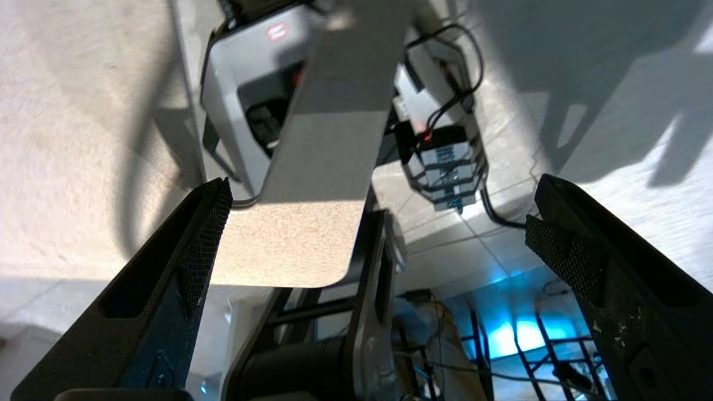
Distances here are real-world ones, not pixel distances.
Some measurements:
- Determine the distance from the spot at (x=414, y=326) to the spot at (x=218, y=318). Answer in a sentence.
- Measured point to point, the spot at (x=414, y=326) and the spot at (x=218, y=318) are 0.97 m apart.
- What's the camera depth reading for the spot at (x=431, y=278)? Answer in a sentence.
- Relative to the camera, the spot at (x=431, y=278) sits at a depth of 1.81 m.
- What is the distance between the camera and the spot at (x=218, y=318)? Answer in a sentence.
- The estimated depth of the spot at (x=218, y=318) from the camera is 1.99 m.
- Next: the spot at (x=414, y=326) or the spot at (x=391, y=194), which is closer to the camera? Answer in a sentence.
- Measured from the camera, the closer of the spot at (x=414, y=326) and the spot at (x=391, y=194) is the spot at (x=391, y=194).
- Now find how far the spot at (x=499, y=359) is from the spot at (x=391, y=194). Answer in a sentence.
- The 3D distance between the spot at (x=391, y=194) and the spot at (x=499, y=359) comes to 1.61 m.
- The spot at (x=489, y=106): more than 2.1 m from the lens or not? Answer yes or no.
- no
